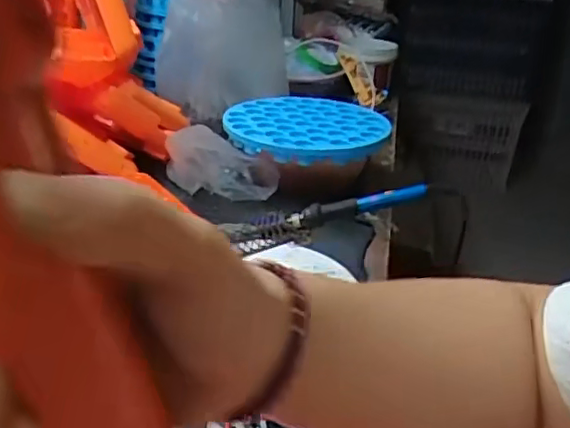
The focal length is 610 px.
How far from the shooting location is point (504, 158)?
8.309ft

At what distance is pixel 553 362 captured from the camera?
291 mm

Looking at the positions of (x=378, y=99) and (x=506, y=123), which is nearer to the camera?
(x=378, y=99)

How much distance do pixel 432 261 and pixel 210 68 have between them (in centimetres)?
101.5

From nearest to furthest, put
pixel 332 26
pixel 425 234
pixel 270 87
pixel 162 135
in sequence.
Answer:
pixel 162 135
pixel 270 87
pixel 332 26
pixel 425 234

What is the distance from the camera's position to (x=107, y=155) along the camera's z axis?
80.7cm

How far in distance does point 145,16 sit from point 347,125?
1.913 feet

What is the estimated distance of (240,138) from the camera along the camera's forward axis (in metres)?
0.795

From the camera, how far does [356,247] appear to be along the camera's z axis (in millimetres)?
778

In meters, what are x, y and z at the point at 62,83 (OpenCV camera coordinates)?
(-0.288, -0.169, 0.788)

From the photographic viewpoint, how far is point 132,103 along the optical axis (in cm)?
80.6

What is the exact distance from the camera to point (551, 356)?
29.2 cm

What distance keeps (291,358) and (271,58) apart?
94.2 cm

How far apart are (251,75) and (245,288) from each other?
98.2 cm

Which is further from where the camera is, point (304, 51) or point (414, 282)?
point (304, 51)

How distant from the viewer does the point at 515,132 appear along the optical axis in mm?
2568

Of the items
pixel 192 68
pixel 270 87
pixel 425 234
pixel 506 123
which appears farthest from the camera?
pixel 506 123

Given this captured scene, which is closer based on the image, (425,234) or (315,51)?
(315,51)

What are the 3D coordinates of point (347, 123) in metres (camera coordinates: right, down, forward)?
(0.086, -0.125, 0.841)

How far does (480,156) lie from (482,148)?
0.119 feet

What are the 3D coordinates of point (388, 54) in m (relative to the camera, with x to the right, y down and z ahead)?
(0.219, -0.337, 1.289)

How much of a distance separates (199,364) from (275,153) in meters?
0.578

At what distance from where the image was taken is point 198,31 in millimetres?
975
